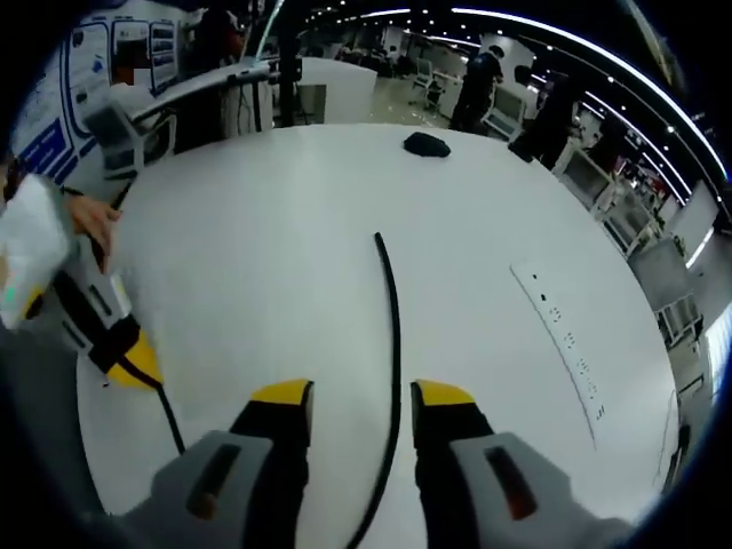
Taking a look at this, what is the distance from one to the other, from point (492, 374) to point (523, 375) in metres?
0.041

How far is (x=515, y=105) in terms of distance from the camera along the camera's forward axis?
144.7cm

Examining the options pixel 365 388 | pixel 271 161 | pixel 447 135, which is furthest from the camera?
pixel 447 135

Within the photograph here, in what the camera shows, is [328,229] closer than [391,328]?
No

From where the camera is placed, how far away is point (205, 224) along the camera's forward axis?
0.812 feet

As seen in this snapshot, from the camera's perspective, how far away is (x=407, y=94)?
362.3cm

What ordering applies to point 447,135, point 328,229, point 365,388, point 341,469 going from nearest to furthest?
point 341,469 → point 365,388 → point 328,229 → point 447,135

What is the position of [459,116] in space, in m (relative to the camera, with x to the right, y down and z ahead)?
(1.328, -2.277, 2.664)

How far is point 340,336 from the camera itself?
197mm

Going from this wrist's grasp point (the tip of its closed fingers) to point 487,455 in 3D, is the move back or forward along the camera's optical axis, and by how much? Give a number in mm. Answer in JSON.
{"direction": "back", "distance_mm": 75}

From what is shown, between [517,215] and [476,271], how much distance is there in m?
0.199

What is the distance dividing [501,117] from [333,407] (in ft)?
8.633

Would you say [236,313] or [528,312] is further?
[528,312]

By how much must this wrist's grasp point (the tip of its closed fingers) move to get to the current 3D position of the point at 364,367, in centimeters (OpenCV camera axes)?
(-0.5, 1.1, 5.9)

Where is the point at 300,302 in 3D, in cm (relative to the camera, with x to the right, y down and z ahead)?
(-5.8, 2.3, 21.0)

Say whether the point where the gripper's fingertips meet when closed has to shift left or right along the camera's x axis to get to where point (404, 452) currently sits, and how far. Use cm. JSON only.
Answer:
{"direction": "right", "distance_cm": 2.6}

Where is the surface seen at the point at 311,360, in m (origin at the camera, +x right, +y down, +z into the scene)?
(-0.043, 0.067, 0.182)

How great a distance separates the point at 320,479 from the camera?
12.7 centimetres

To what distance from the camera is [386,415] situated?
16.3 centimetres

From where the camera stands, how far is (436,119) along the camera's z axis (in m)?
3.062

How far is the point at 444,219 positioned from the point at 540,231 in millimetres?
210

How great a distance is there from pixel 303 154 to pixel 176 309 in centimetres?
30.9

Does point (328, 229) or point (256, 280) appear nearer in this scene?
point (256, 280)

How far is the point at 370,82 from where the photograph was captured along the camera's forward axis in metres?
1.382

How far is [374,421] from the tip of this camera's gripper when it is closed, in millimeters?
59

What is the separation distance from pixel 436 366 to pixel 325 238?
171mm

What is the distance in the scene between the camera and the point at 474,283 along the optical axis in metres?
0.250
